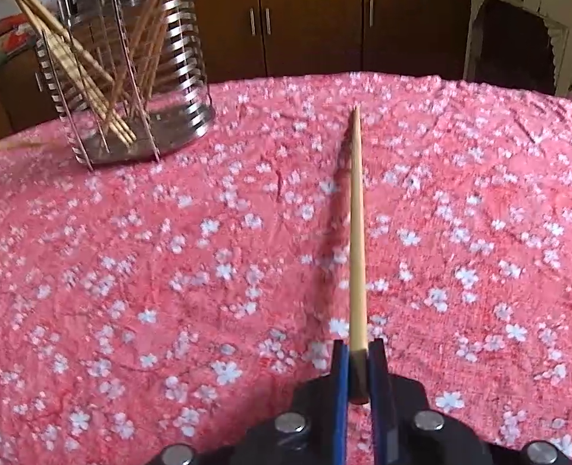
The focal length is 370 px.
I'm trying to figure out how much farther back the point at column 309, row 196 is than the point at column 484, row 317. Any idea? Report lengths in inches. Number only.
3.1

Say the depth of the point at column 125, row 348. Report lengths in inches. Number only.
6.2

Please report the distance between the lens and the point at column 340, row 282. Report lengths in inches. Number only.
6.7

Quick check: how far is the point at column 340, row 282 from the point at column 207, row 374? Report lengths in inches. Number only.
2.9

Range to the point at column 207, row 374? Report lengths in inches. Number only.
5.7

Of the point at column 539, row 309 and the point at column 472, row 215, is the latter farther from the camera? Reply YES or NO.
YES

Say how far the point at column 472, row 215 is from the point at column 125, row 348. Report lengths in inches. Number only.
7.9

What's the as-the-crow-flies distance from the point at column 484, row 317 to the point at column 309, row 196? Report lengths in inches. Number only.
4.9

